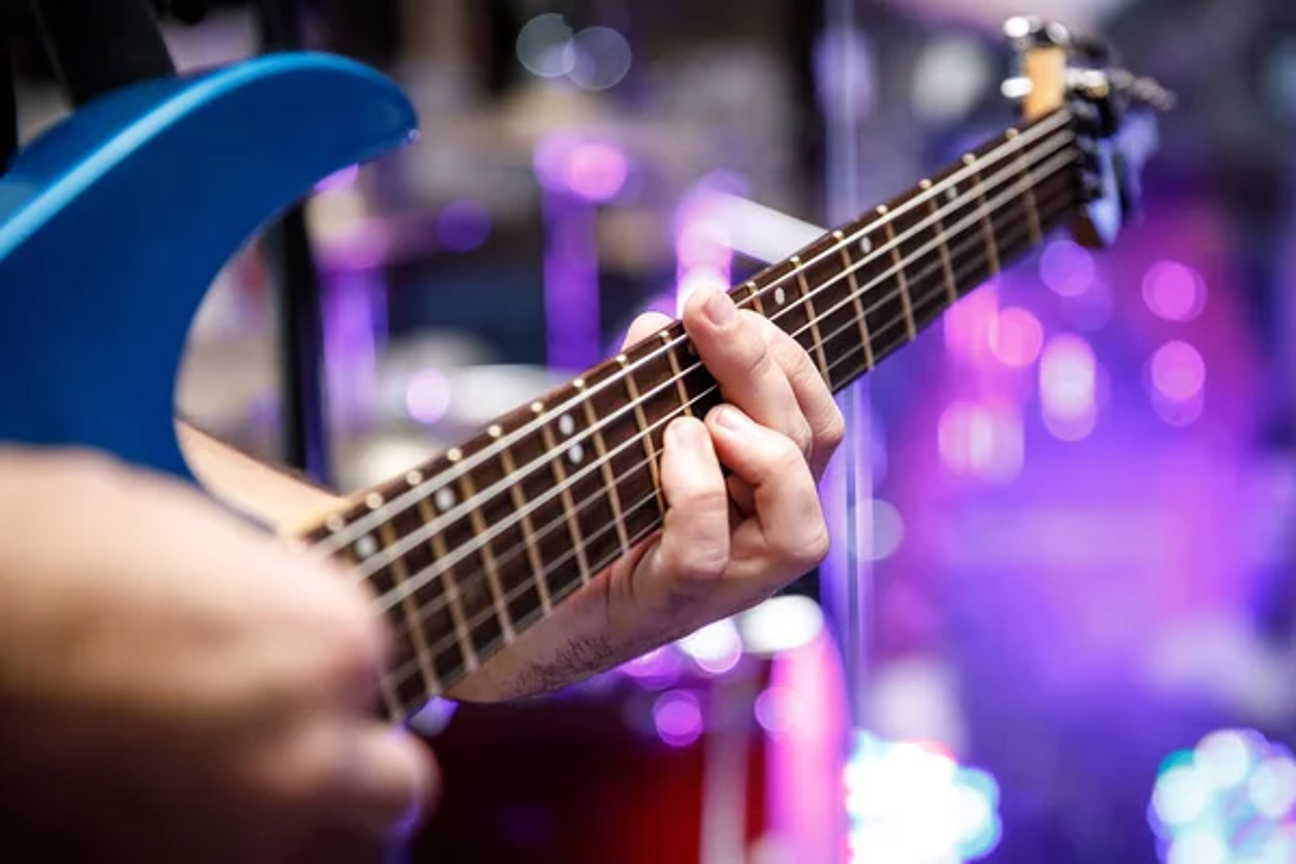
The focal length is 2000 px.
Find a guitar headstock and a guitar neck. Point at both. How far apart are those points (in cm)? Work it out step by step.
Guitar headstock: at (1096, 117), depth ≈ 116.3 cm
Guitar neck: at (618, 417), depth ≈ 90.0 cm
Difference across the image ≈ 32.5 cm
Depth difference = 116.3 - 90.0 = 26.3 cm
Straight-line distance = √(difference across the image² + depth difference²) = √(32.5² + 26.3²) = 41.8 cm
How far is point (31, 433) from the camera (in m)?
0.79
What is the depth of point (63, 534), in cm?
66.3
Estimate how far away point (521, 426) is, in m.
0.85
